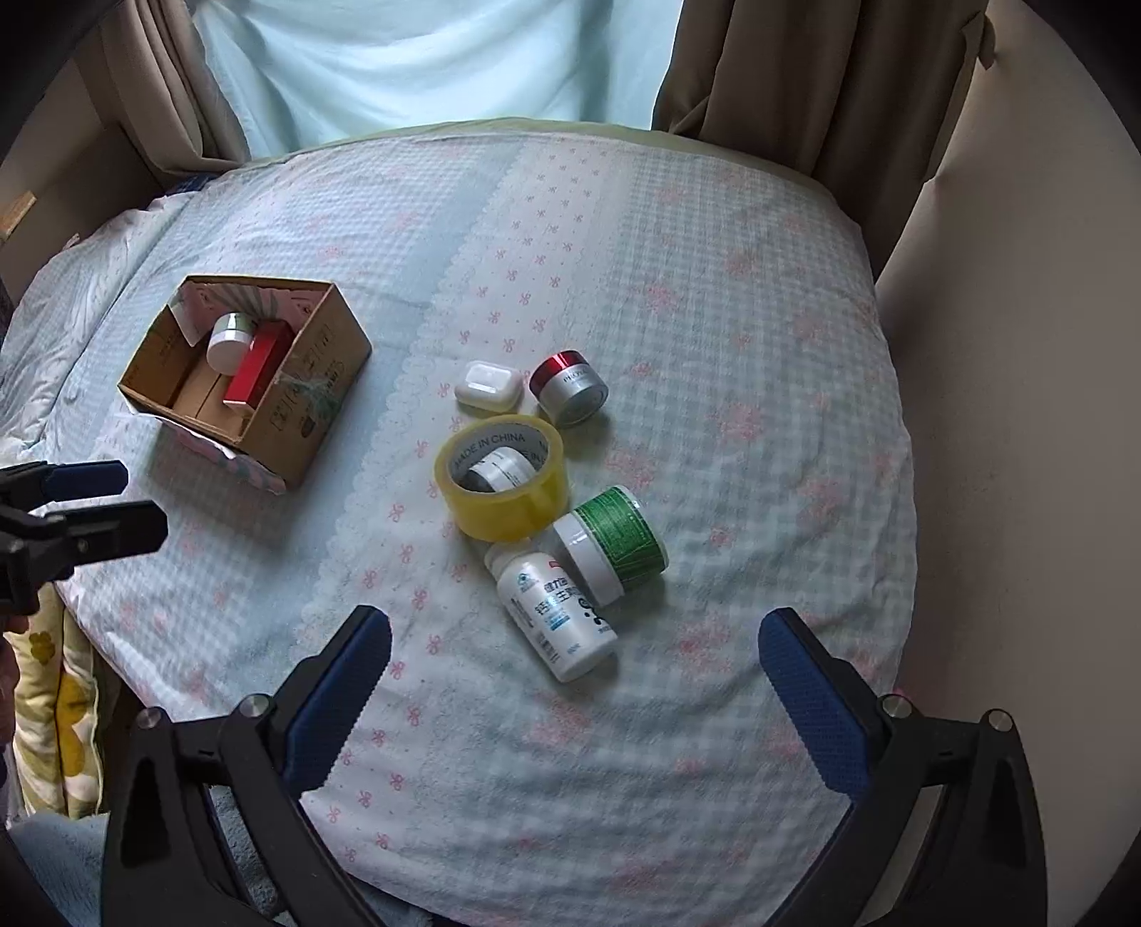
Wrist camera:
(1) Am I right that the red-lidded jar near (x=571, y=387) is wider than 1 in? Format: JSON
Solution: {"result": true}
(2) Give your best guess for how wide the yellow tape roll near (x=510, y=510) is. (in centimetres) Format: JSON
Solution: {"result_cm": 9}
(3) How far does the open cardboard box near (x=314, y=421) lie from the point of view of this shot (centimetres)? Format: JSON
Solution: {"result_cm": 35}
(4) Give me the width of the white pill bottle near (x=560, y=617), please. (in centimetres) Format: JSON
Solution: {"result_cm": 5}
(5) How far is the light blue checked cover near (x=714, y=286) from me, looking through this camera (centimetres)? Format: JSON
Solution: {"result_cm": 42}
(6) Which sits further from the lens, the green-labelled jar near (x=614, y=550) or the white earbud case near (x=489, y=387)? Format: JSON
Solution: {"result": "white earbud case"}
